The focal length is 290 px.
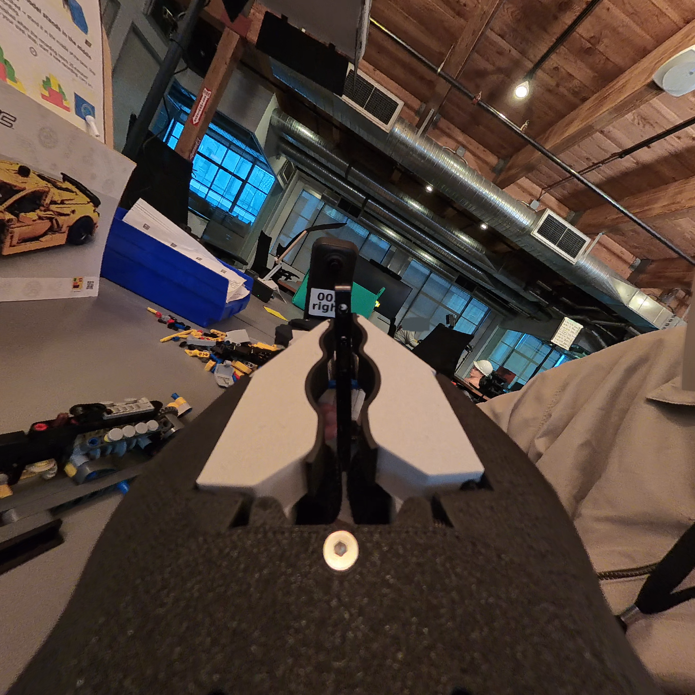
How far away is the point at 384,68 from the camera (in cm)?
343.2

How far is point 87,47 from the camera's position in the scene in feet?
1.163

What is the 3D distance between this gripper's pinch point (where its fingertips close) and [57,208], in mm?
380

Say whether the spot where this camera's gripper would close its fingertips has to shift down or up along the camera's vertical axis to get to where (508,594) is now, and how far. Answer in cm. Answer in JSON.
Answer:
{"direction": "down", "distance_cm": 5.2}

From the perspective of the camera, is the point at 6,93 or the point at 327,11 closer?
the point at 6,93

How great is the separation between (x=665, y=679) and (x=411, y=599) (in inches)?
10.80

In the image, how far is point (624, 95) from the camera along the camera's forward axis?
212.4cm

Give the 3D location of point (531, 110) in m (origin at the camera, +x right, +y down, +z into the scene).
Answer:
(1.874, -2.417, 2.974)

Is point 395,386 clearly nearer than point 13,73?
Yes

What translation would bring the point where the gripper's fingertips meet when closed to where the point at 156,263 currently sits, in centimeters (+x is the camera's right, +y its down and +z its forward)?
(-32.1, -12.7, 33.7)

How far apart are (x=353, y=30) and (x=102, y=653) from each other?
90.5 cm

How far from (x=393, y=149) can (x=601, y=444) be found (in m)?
3.989

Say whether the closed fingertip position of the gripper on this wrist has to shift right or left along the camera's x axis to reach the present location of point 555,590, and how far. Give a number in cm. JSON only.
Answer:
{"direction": "right", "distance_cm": 3.4}

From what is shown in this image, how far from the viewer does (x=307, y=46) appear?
688 millimetres

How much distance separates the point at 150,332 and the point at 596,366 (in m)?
0.599

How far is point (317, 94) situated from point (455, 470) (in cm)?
426.2

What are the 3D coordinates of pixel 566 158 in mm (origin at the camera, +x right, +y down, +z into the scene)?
(2408, -2082, 3209)

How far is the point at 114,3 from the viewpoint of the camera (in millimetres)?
3352

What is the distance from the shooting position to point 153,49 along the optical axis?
3.978 m

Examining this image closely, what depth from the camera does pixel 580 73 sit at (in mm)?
2451

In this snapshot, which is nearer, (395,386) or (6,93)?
(395,386)

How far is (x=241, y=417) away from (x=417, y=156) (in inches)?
160.64

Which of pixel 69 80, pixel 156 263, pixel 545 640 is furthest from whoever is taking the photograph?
pixel 156 263

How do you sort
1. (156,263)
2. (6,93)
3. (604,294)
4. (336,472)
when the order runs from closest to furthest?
1. (336,472)
2. (6,93)
3. (156,263)
4. (604,294)

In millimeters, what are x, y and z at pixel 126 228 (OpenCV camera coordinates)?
(-355, -190, 468)

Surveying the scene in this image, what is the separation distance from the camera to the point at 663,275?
378.0cm

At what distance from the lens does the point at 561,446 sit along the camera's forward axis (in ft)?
1.114
